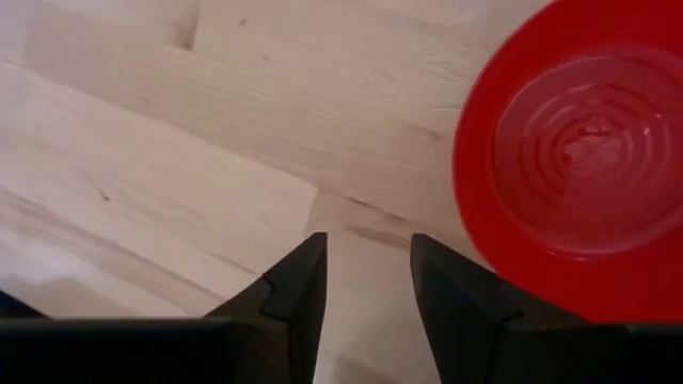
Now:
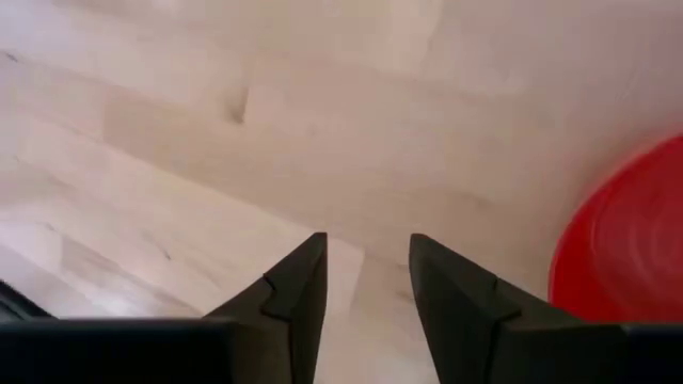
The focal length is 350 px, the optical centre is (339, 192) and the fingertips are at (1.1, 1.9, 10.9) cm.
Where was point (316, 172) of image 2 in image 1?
[269, 103]
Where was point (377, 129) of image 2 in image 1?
[334, 59]
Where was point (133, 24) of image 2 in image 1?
out of view
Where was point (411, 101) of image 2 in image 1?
[369, 30]
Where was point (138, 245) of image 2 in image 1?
[69, 185]
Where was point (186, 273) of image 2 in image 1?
[128, 216]
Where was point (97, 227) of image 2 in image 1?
[20, 166]
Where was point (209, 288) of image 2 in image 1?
[154, 230]
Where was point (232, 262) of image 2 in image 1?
[178, 203]
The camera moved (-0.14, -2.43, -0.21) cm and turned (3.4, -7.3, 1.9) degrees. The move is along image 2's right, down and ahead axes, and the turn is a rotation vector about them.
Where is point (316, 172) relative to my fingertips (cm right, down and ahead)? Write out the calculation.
Same point in image 1: (269, 103)
Lens distortion: small
With the camera's turn undone = (269, 103) rotated by (-3.4, 7.3, -1.9) degrees = (313, 128)
Disparity in y = 128 − 172 = -44 px
Pixels from centre = 128 − 192 = -64 px
Depth = (focal length × move down − pixels from centre × move ahead) / disparity = (350 × (-2.43) − (-64) × (-0.21)) / (-44) = (-850.5 − 13.44) / (-44) = -863.94 / (-44) = 19.6 cm
Right of the camera = (x − centre x) × depth / focal length = (316 − 339) × 19.6 / 350 = -1.3 cm
Down from the camera = (y − centre y) × depth / focal length = (172 − 192) × 19.6 / 350 = -1.1 cm
From the fingertips = (right, down, depth) − fingertips = (-1.3, -1.1, 19.6) − (1.1, 1.9, 10.9) = (-2.4, -3.0, 8.7) cm
Between the fingers? no
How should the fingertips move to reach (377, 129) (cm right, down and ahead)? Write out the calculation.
Same point in image 1: (334, 59)
Lens distortion: small
With the camera's turn undone = (334, 59) rotated by (-3.4, 7.3, -1.9) degrees = (374, 81)
Disparity in y = 81 − 129 = -48 px
Pixels from centre = 81 − 192 = -111 px
Depth = (focal length × move down − pixels from centre × move ahead) / disparity = (350 × (-2.43) − (-111) × (-0.21)) / (-48) = (-850.5 − 23.31) / (-48) = -873.81 / (-48) = 18.2 cm
Right of the camera = (x − centre x) × depth / focal length = (377 − 339) × 18.2 / 350 = 2.0 cm
Down from the camera = (y − centre y) × depth / focal length = (129 − 192) × 18.2 / 350 = -3.3 cm
From the fingertips = (right, down, depth) − fingertips = (2.0, -3.3, 18.2) − (1.1, 1.9, 10.9) = (0.9, -5.2, 7.3) cm
Between the fingers? no
